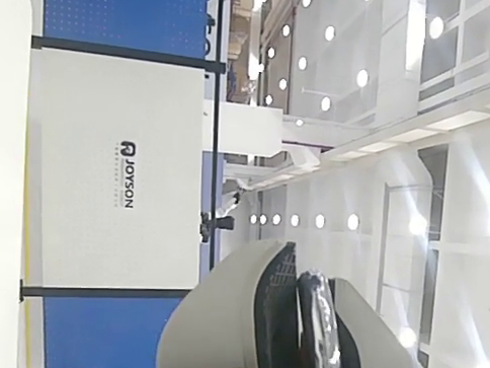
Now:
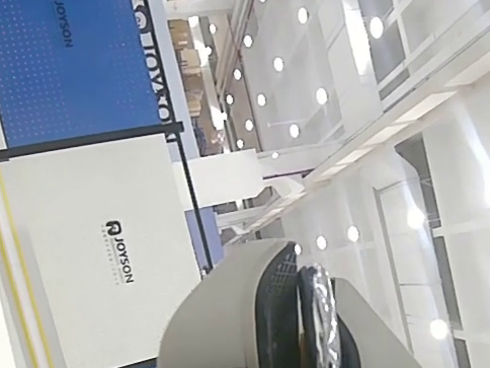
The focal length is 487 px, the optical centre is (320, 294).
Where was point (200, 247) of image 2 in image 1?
[208, 192]
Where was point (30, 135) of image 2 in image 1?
[70, 30]
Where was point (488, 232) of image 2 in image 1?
[481, 259]
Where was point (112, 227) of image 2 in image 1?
[127, 148]
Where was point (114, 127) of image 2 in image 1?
[155, 47]
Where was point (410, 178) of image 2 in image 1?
[424, 185]
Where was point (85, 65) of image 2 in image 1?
out of view
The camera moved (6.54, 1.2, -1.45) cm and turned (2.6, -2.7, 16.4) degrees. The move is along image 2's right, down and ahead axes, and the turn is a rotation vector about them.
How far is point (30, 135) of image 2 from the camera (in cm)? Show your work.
Same point in image 1: (70, 30)
Lens distortion: too large to triangulate
Depth by eye ≈ 280.6 cm
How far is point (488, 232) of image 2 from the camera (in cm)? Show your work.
Same point in image 1: (481, 259)
Lens distortion: small
With the camera's turn undone = (481, 259) rotated by (-2.6, 2.7, -16.4) degrees = (492, 233)
Shift in x = 492 - 488 = 4 px, too small to triangulate
Depth by eye ≈ 507.5 cm
